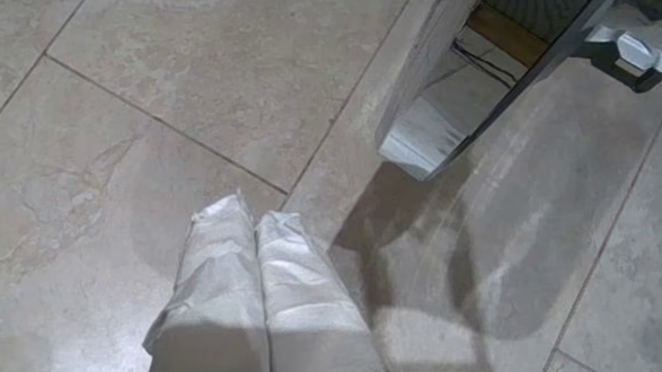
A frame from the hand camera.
- depth reading for the spot at (x=91, y=320) (centimetres): 73.9
- the spot at (x=477, y=308) camera depth (centimetres): 83.8
- the spot at (x=567, y=291) z distance from camera (centimetres): 86.8
- the spot at (x=186, y=123) range from camera (centimetres): 84.1
- sensor-to-spot at (x=204, y=151) distance (centimetres): 83.4
- depth at the spot at (x=61, y=232) (centimetres): 76.5
- the spot at (x=10, y=228) z-depth (centimetres): 75.3
- 3D dist the spot at (x=186, y=123) to the spot at (x=61, y=232) (centimetres): 19.1
